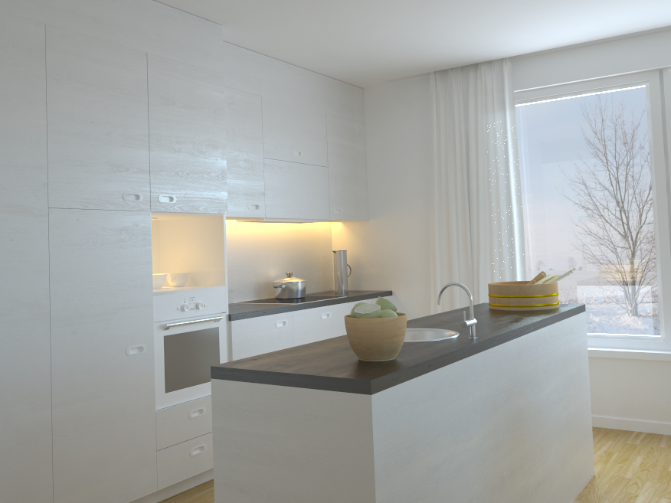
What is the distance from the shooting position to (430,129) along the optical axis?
17.8 feet

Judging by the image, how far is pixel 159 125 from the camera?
11.9 feet

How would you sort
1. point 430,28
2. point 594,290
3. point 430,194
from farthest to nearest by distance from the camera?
point 430,194, point 594,290, point 430,28

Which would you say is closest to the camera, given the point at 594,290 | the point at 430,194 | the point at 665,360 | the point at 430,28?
the point at 430,28

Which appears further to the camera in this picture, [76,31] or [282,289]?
[282,289]

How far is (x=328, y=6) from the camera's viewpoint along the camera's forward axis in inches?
150

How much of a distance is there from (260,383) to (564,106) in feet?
12.4

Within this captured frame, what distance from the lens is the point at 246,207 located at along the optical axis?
4.50 meters

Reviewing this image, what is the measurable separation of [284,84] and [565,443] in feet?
9.92

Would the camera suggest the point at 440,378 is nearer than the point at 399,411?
No

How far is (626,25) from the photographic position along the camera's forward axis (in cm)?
439

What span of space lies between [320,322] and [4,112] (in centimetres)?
261

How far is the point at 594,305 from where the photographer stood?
494 centimetres

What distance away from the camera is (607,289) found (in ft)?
16.0

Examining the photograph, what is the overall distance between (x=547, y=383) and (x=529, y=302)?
54 cm

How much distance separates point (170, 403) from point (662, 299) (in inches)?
130

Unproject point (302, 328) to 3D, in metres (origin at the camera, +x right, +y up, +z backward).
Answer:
(-0.22, -0.53, -4.66)

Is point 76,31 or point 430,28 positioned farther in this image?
point 430,28

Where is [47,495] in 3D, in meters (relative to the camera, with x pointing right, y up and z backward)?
(-1.27, -1.08, -3.03)

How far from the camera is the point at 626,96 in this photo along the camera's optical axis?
477cm

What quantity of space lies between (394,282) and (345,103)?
155cm

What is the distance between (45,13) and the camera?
3054 mm

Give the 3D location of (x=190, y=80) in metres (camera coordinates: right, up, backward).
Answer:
(-0.83, 0.98, -3.82)
